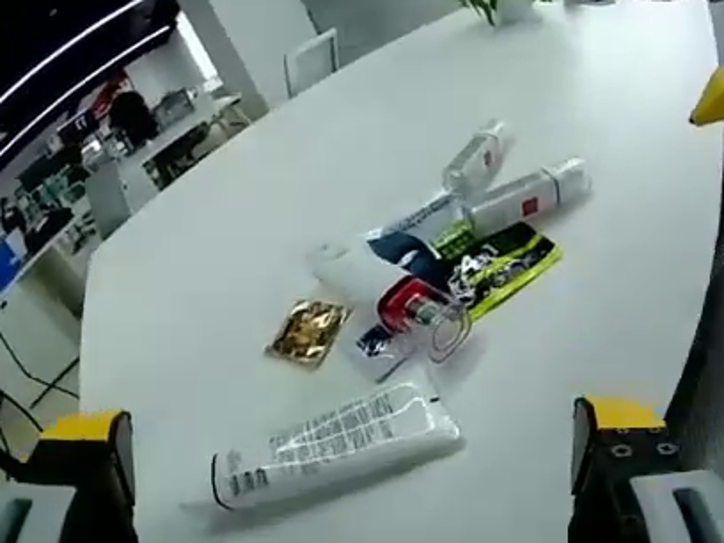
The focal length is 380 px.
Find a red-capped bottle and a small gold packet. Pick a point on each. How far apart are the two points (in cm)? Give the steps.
Red-capped bottle: at (416, 306), depth ≈ 24.3 cm
Small gold packet: at (307, 332), depth ≈ 31.1 cm
Gap across the image ≈ 8.7 cm
Depth gap = 31.1 − 24.3 = 6.8 cm
Distance = √(gap across the image² + depth gap²) = √(8.7² + 6.8²) = 11.0 cm
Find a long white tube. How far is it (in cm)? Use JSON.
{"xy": [338, 444], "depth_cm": 19.5}
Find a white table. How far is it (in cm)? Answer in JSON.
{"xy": [304, 165], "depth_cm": 62.7}
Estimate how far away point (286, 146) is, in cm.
77.4
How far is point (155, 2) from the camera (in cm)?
418.9
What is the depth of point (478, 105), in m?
0.529
